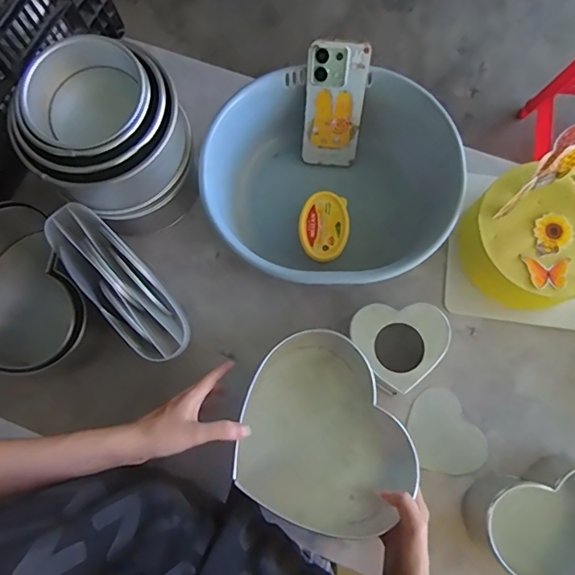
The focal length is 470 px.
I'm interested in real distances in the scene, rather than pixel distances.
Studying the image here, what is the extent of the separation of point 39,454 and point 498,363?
0.537 m

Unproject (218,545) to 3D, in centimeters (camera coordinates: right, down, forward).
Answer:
(-6.1, 22.9, 41.2)

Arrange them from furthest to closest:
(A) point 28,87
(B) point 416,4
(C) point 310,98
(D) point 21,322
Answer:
1. (B) point 416,4
2. (D) point 21,322
3. (C) point 310,98
4. (A) point 28,87

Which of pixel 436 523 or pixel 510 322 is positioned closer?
pixel 436 523

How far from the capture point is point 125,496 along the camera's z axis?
0.406m

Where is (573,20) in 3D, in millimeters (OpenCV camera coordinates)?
(934, -871, 1520)

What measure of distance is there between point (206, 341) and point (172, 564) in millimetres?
306

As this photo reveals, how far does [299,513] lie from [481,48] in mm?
1507

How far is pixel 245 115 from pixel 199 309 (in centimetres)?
26.9

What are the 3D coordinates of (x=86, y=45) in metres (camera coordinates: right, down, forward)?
(-0.237, -0.285, 0.549)

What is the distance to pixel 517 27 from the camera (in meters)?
1.529

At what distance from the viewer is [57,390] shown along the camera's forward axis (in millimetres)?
634

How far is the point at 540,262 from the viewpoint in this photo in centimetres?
56.4

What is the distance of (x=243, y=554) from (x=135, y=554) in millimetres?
122

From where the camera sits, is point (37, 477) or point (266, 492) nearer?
point (37, 477)

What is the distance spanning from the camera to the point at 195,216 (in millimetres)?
679

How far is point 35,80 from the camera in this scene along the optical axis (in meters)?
0.535

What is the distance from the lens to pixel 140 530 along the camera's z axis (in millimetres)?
379

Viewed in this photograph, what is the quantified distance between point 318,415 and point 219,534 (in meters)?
0.181

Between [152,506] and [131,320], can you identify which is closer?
[152,506]

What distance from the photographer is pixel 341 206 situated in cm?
62.3

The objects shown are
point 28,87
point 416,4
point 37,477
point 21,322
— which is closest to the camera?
point 37,477

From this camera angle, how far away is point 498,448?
1.956ft
